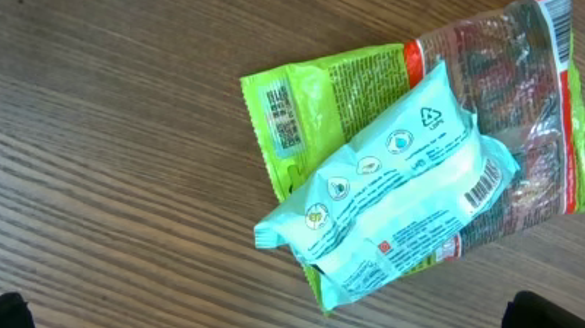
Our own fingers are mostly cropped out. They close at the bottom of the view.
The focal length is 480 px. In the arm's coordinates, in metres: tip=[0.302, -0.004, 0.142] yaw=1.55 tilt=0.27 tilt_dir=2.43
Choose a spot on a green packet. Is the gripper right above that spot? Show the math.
Green packet: pixel (314, 99)
Spot straight below the gripper: (218, 142)
Error right in the picture ~ 0.048 m
Error up in the picture ~ 0.023 m
Picture right, in the arm's axes = (cos(yaw), sin(yaw)) = (cos(1.55), sin(1.55)) = (0.021, 1.000)
Picture up, in the arm's axes = (-sin(yaw), cos(yaw)) = (-1.000, 0.021)
Move = error right * picture right + error up * picture up = 0.048 * (0.021, 1.000) + 0.023 * (-1.000, 0.021) = (-0.022, 0.048) m
New position = tip + move = (0.302, -0.004) + (-0.022, 0.048) = (0.280, 0.044) m
Length of the move = sqrt((-0.022)**2 + 0.048**2) = 0.053 m
Lined up (within 0.02 m)? 0.053 >= 0.02, so no
